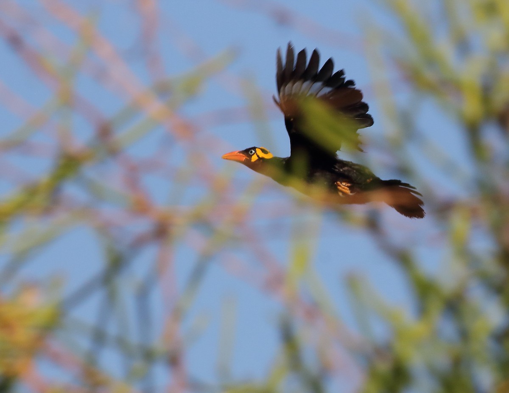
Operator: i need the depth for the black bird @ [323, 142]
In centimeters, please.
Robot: Roughly 161.9 centimeters
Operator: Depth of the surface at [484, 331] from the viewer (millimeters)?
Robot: Roughly 1966 millimeters
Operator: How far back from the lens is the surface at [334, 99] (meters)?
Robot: Roughly 1.575 meters
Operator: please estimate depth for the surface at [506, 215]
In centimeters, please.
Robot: Roughly 213.5 centimeters
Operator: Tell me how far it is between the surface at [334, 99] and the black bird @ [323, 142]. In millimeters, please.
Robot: Roughly 72 millimeters
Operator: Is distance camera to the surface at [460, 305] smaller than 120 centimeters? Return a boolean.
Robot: False
